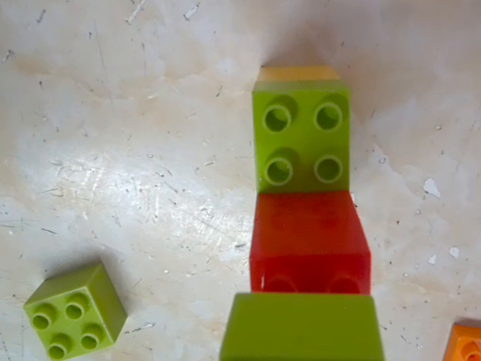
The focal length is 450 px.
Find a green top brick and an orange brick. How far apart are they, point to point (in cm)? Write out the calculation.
Green top brick: pixel (297, 110), depth ≈ 14.3 cm
Orange brick: pixel (479, 359), depth ≈ 22.9 cm
Gap across the image ≈ 14.6 cm
Depth gap = 22.9 - 14.3 = 8.6 cm
Straight-line distance = sqrt(gap across the image^2 + depth gap^2) = sqrt(14.6^2 + 8.6^2) = 16.9 cm
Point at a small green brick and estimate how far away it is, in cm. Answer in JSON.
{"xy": [76, 312], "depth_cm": 20.4}
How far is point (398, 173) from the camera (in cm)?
21.3
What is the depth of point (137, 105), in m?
0.200
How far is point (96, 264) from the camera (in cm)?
21.9
